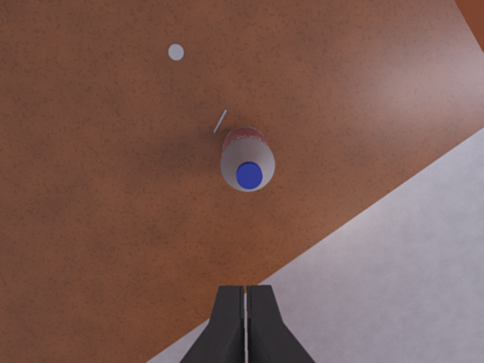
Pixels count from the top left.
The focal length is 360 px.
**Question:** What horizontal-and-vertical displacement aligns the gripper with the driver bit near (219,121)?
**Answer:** 35 mm to the left and 41 mm up to line up with the driver bit near (219,121).

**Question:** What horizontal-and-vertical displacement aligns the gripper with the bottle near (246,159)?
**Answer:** 5 mm to the right and 7 mm up to line up with the bottle near (246,159).

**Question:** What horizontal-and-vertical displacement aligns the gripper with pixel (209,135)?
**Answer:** 53 mm to the left and 18 mm up to line up with pixel (209,135).

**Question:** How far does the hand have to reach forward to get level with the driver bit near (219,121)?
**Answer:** 440 mm more.

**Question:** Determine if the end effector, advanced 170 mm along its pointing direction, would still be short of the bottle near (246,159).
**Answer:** Yes

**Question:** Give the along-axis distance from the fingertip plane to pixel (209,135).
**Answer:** That'd be 444 mm.

